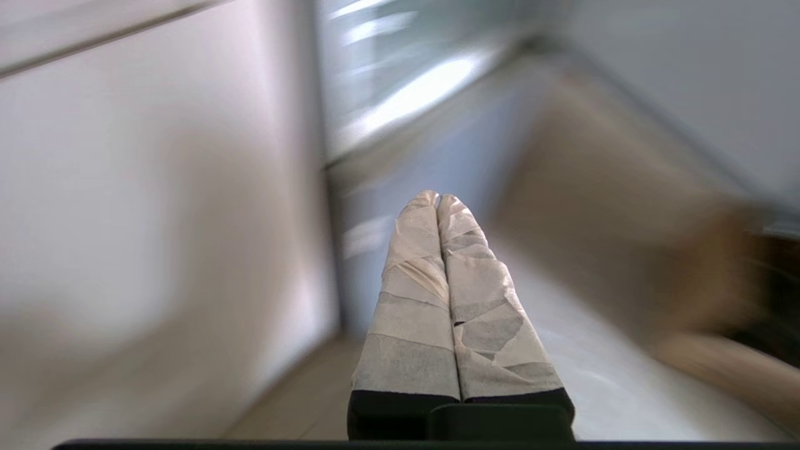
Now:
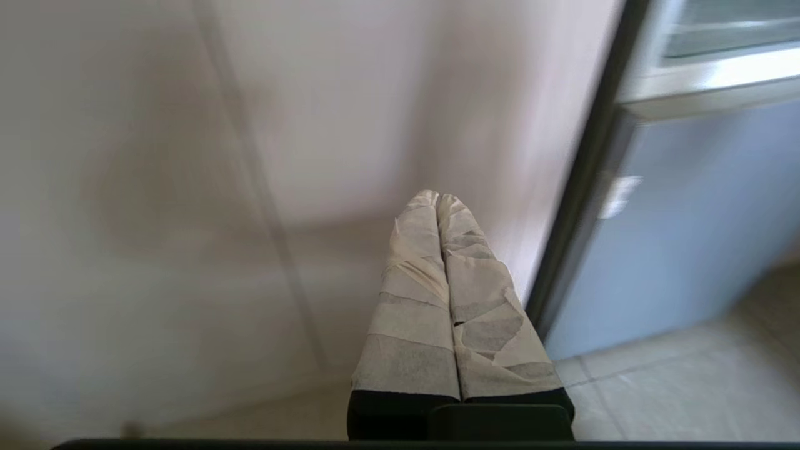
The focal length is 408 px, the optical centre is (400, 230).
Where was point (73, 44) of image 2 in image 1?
out of view
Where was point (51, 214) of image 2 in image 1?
out of view
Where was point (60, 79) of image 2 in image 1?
out of view
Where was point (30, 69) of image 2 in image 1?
out of view
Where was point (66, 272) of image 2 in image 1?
out of view
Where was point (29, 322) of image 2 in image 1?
out of view
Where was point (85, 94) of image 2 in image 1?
out of view
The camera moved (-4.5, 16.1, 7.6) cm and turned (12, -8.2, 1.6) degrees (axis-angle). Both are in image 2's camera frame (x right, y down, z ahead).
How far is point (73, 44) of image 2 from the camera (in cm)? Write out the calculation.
In image 1: out of view, so can't triangulate
Depth: about 40.1 cm
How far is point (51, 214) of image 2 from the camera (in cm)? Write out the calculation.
In image 1: out of view, so can't triangulate
Depth: about 51.6 cm
